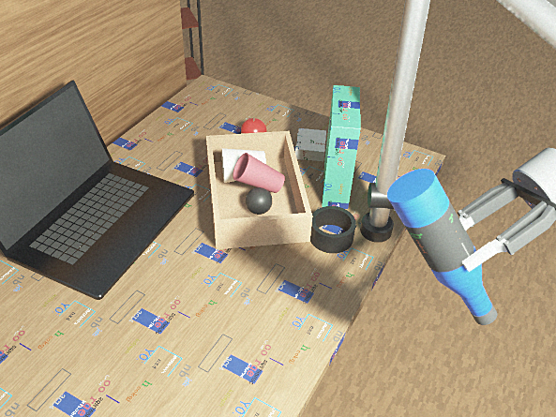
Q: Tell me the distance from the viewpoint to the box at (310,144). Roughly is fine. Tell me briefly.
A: Around 145 centimetres.
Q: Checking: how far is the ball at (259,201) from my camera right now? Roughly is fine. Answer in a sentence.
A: It's about 126 centimetres away.
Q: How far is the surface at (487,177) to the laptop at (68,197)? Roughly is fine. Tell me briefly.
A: Approximately 206 centimetres.
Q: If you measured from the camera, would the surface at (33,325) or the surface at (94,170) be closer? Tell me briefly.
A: the surface at (33,325)
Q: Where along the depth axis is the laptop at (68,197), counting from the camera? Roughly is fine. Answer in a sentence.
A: I'd say 130 centimetres.
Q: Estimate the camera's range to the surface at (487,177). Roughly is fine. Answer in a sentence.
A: I'd say 275 centimetres.
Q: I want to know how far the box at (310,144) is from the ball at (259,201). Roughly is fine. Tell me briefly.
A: About 27 centimetres apart.
